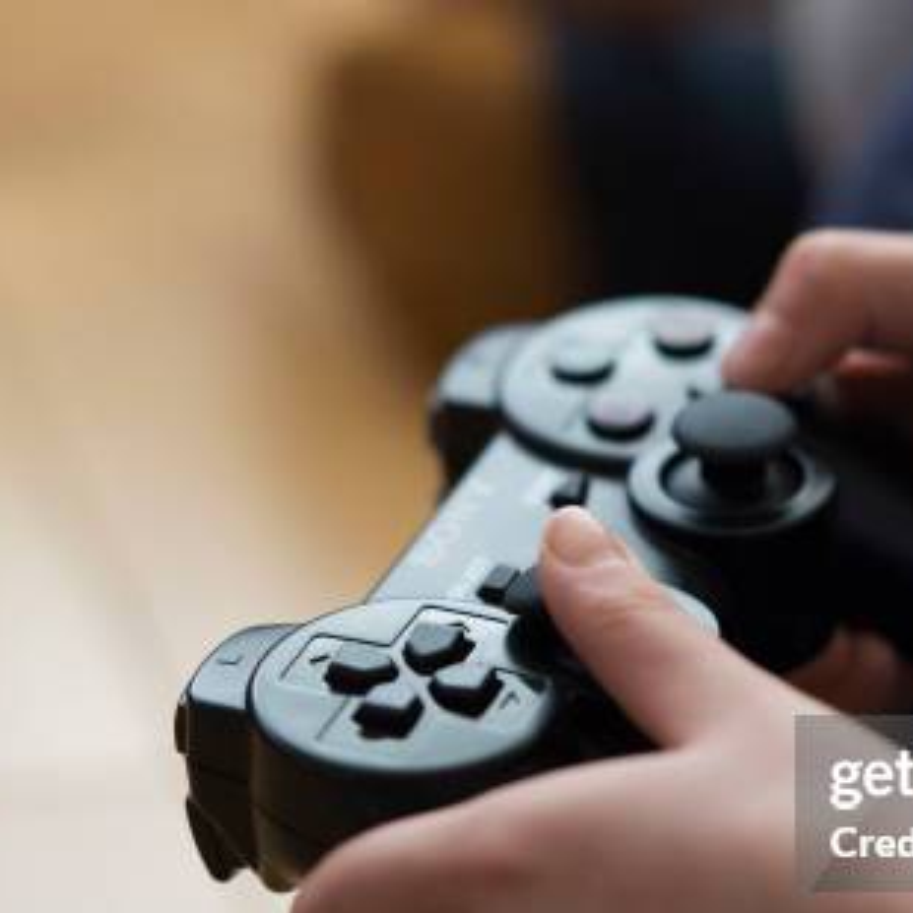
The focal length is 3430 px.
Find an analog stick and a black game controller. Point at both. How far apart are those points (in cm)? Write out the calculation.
Analog stick: at (734, 453), depth ~ 47.0 cm
Black game controller: at (483, 613), depth ~ 44.6 cm
Difference in the image plane ~ 4.0 cm
Depth difference = 47.0 - 44.6 = 2.4 cm
Total distance = sqrt(difference in the image plane**2 + depth difference**2) = sqrt(4.0**2 + 2.4**2) = 4.7 cm
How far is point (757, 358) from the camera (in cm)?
50.1
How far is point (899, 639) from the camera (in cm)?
52.4
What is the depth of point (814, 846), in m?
0.415
